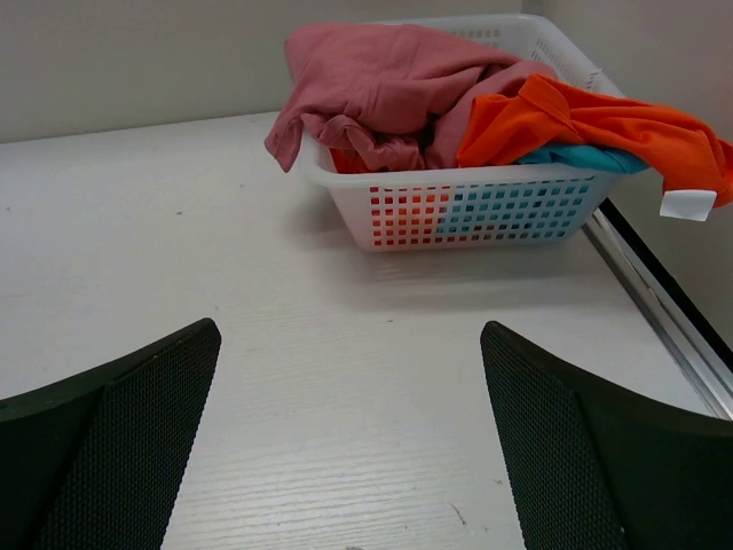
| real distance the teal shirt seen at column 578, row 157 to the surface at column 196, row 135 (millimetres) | 470 |
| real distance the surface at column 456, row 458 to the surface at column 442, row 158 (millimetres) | 220 |
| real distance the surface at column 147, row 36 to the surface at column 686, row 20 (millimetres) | 573 |
